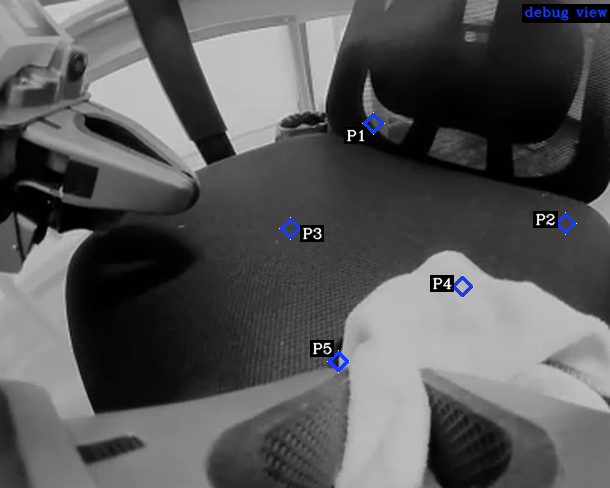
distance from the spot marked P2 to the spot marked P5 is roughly twenty-four centimetres
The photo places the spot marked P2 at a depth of fifteen centimetres.
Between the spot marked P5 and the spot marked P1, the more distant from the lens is the spot marked P1.
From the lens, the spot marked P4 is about eleven centimetres away.
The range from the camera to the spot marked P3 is twenty-one centimetres.
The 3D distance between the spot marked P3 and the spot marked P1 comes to thirty centimetres.
